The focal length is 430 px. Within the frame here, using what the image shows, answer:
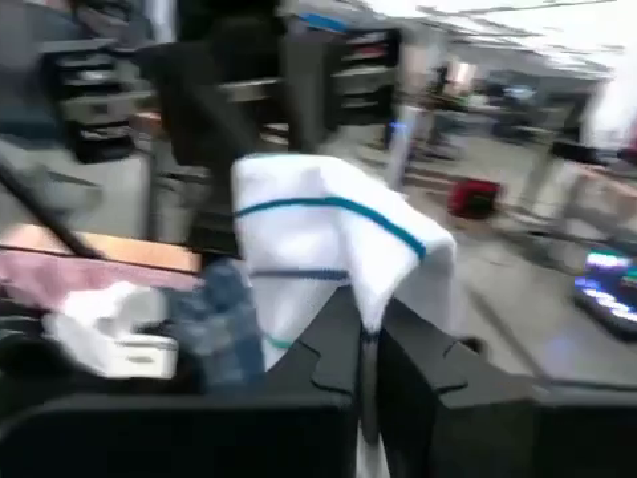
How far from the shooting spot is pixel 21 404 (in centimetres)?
25.5

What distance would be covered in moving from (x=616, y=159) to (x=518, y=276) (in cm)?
127.3

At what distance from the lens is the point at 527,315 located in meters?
2.690

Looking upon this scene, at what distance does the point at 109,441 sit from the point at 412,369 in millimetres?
46

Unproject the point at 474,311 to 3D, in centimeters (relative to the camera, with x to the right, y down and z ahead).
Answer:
(94.5, 43.8, 260.4)

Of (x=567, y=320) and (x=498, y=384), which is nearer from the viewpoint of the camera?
(x=498, y=384)

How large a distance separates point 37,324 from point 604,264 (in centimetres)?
329.4

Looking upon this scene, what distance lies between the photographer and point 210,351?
0.355 meters

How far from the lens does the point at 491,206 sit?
413.8 cm

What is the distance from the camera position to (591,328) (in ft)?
8.842

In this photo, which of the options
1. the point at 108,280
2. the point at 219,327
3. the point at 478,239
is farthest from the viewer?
the point at 478,239

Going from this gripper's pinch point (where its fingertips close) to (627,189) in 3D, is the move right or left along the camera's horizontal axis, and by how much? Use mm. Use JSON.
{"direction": "right", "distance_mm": 2115}

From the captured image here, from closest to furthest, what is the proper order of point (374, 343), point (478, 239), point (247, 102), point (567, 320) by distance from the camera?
1. point (374, 343)
2. point (247, 102)
3. point (567, 320)
4. point (478, 239)

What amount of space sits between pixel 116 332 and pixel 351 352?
1.084ft

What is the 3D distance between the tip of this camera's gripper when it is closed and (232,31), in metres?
0.167

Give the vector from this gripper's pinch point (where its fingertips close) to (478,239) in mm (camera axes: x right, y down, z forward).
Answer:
(1390, -12, 3659)

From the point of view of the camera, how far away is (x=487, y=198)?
13.480 ft

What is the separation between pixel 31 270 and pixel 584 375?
99.73 inches

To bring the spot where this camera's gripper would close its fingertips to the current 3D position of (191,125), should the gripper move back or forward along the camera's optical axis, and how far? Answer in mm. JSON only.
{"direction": "forward", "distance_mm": 89}

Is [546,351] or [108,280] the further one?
[546,351]

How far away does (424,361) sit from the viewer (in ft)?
0.221

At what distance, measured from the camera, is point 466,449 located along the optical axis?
0.050 meters

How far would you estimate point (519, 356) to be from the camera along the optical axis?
2.254 metres

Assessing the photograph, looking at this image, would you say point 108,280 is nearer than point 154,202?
Yes

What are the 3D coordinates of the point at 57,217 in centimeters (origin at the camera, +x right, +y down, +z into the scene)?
(-36.2, -3.0, 59.6)

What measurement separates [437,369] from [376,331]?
0.022 meters

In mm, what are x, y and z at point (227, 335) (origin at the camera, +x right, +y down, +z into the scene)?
(-77, 81, 364)
